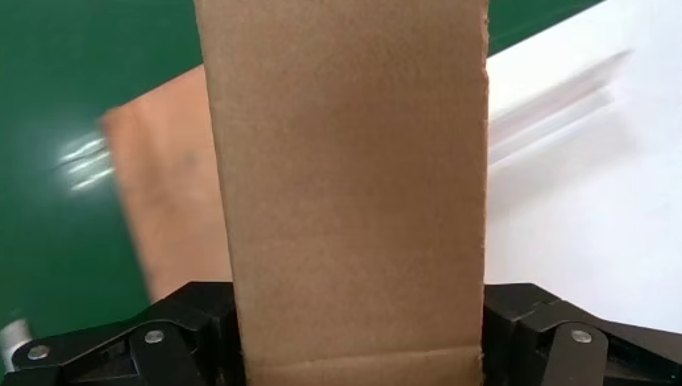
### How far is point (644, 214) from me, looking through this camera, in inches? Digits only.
23.2

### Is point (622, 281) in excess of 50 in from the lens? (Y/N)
N

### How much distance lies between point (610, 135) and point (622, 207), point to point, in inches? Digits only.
2.9

